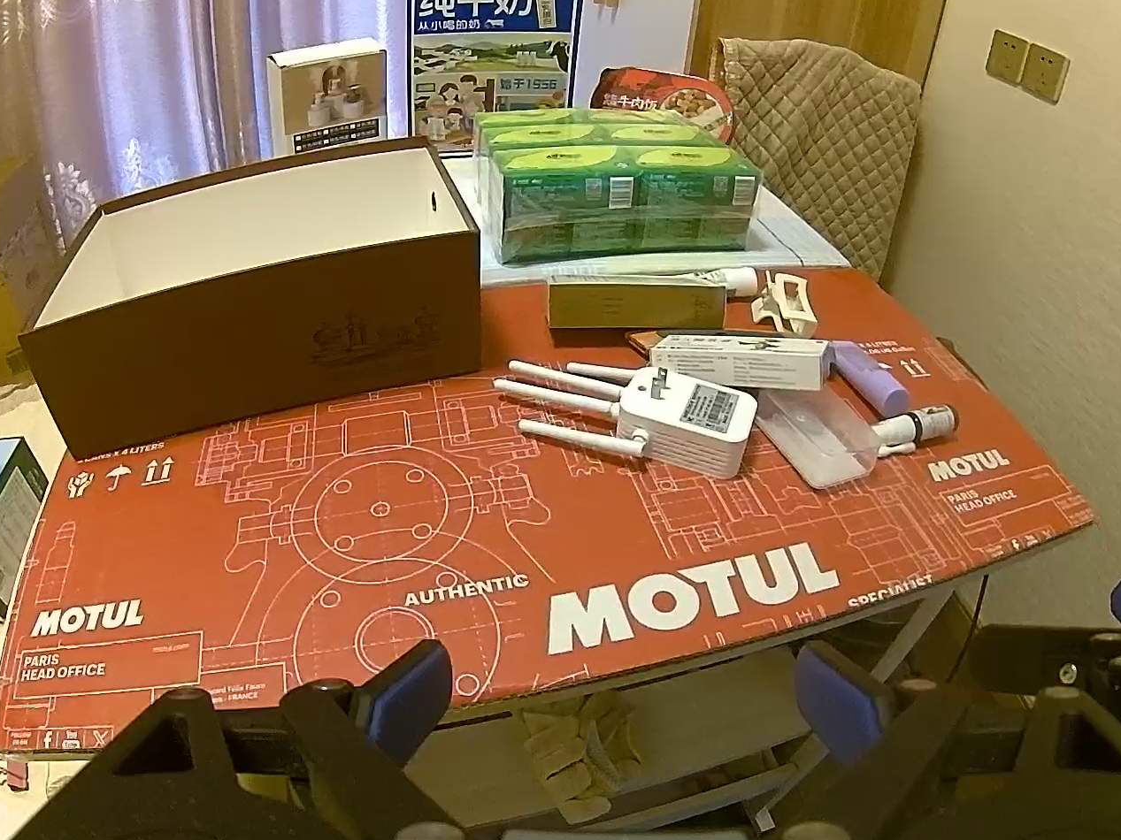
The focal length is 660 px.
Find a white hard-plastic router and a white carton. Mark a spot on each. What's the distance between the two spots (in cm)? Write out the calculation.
White hard-plastic router: pixel (689, 420), depth ≈ 42.1 cm
White carton: pixel (742, 362), depth ≈ 45.5 cm
Offset in the image plane ≈ 6.1 cm
Depth offset = 45.5 - 42.1 = 3.4 cm
Total distance = √(offset in the image plane² + depth offset²) = √(6.1² + 3.4²) = 7.0 cm
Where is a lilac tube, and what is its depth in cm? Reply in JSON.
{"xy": [875, 380], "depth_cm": 49.6}
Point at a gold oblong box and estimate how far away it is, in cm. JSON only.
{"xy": [636, 305], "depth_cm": 51.4}
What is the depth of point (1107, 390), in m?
0.840
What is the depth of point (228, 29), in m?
1.060
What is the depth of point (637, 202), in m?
0.600
